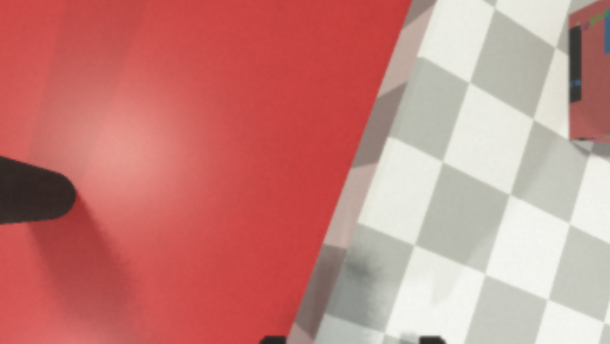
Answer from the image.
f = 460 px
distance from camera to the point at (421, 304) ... 14 centimeters
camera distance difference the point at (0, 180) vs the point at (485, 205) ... 37 centimeters
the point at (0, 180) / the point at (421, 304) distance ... 52 centimeters
